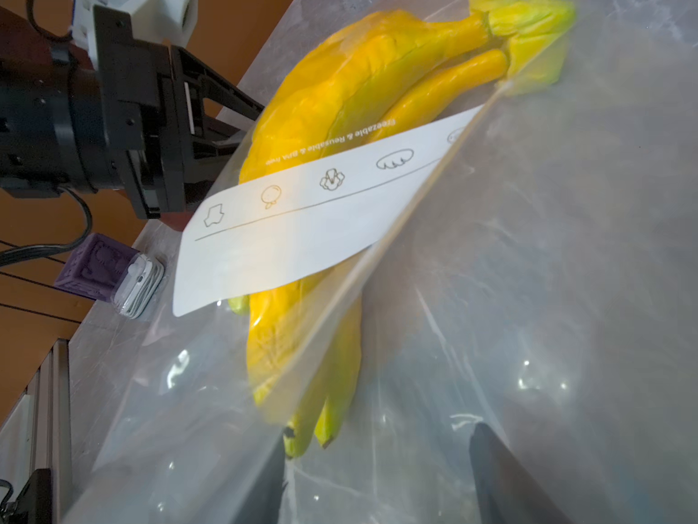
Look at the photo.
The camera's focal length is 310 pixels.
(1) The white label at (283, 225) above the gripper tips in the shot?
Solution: Yep.
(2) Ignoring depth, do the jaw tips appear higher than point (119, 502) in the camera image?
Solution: Yep.
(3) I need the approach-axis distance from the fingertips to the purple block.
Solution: Roughly 237mm.
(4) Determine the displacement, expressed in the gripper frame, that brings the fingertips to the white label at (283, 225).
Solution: Left by 41mm, up by 45mm, forward by 59mm.
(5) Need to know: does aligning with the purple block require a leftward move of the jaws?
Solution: Yep.
